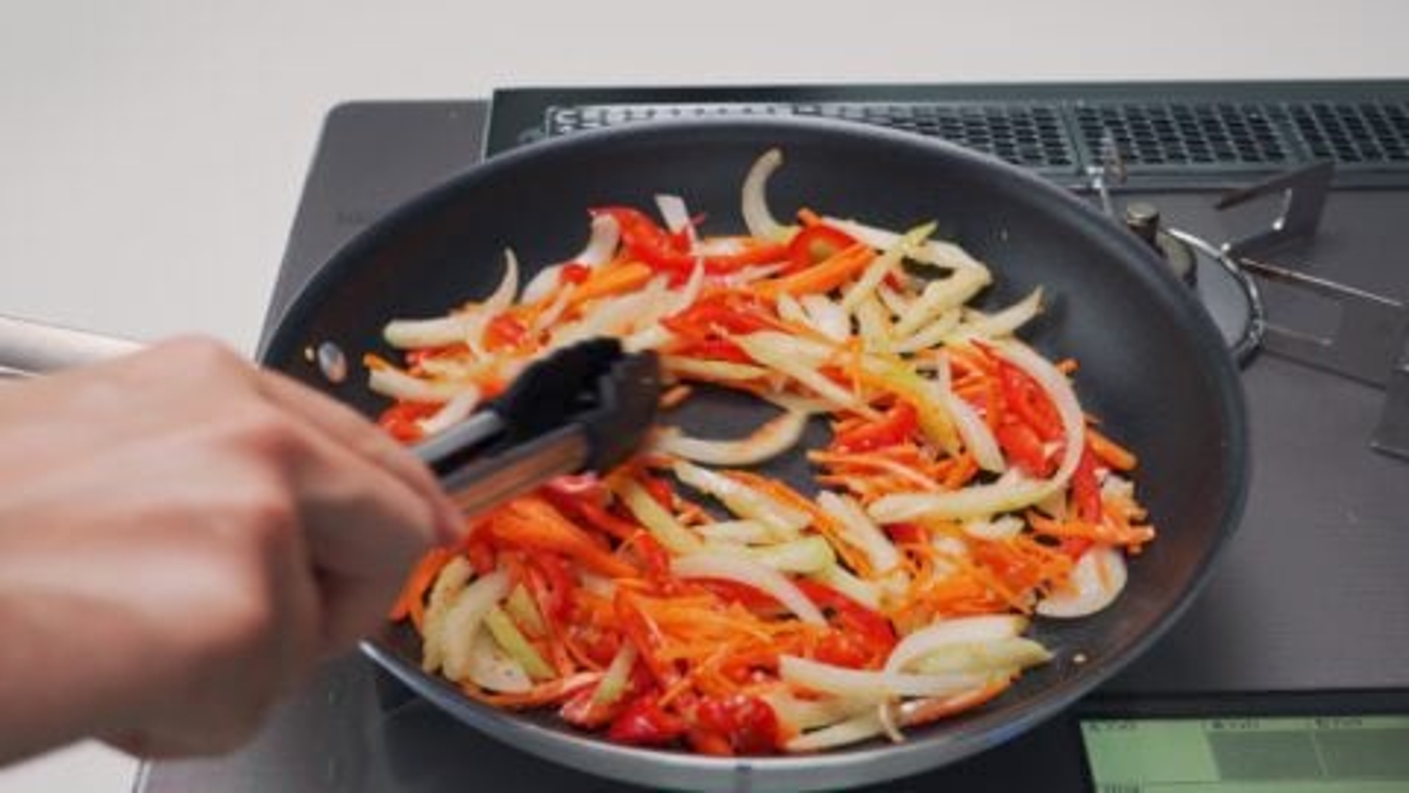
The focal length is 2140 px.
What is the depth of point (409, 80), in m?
0.840
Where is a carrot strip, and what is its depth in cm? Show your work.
Pixel: (553, 536)
Endpoints: (497, 512), (635, 574)
Size in the image = √((635 − 497)² + (574 − 512)²) = 151 px
Actual size ≈ 4.0 cm
Distance = focal length × actual size / size in the image = 2140 × 4.0 / 151 = 56.7 cm
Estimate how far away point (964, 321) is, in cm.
66.1
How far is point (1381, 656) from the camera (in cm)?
57.1
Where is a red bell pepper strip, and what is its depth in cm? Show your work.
Pixel: (679, 248)
Endpoints: (594, 212), (785, 256)
Size in the image = √((785 − 594)² + (256 − 212)²) = 196 px
Actual size ≈ 6.1 cm
Distance = focal length × actual size / size in the image = 2140 × 6.1 / 196 = 66.6 cm
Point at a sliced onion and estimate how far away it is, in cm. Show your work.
Pixel: (1014, 486)
Endpoints: (879, 521), (1075, 395)
Size in the image = √((1075 − 879)² + (521 − 395)²) = 233 px
Actual size ≈ 6.5 cm
Distance = focal length × actual size / size in the image = 2140 × 6.5 / 233 = 59.7 cm
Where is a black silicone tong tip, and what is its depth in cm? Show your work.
Pixel: (585, 397)
Endpoints: (491, 406), (659, 392)
Size in the image = √((659 − 491)² + (406 − 392)²) = 169 px
Actual size ≈ 4.3 cm
Distance = focal length × actual size / size in the image = 2140 × 4.3 / 169 = 54.4 cm
